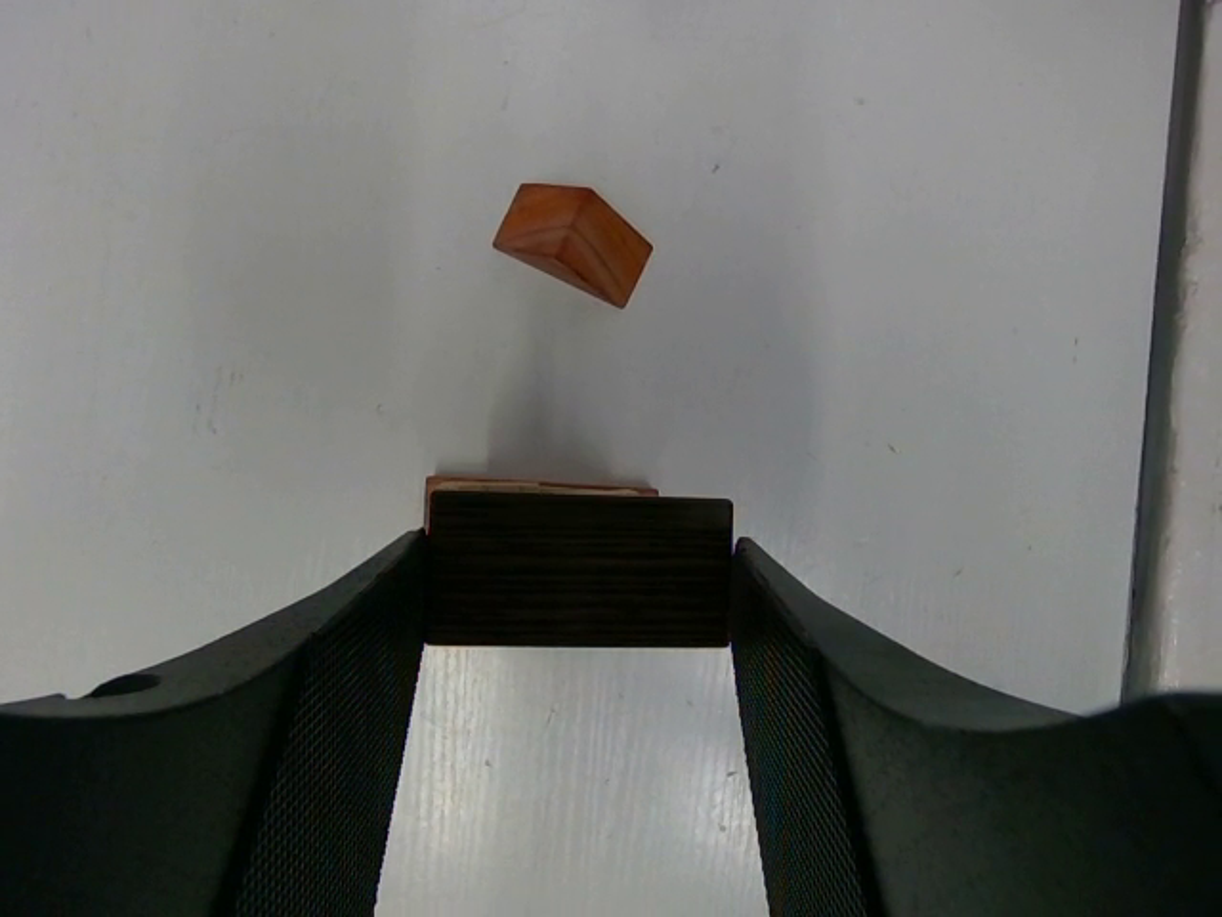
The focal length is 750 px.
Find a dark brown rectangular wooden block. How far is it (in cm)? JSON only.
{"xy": [527, 568], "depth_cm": 14.2}
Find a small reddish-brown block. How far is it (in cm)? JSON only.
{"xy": [562, 230], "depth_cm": 27.6}
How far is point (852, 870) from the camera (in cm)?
7.2
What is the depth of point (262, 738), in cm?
7.9
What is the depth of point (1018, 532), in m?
0.313
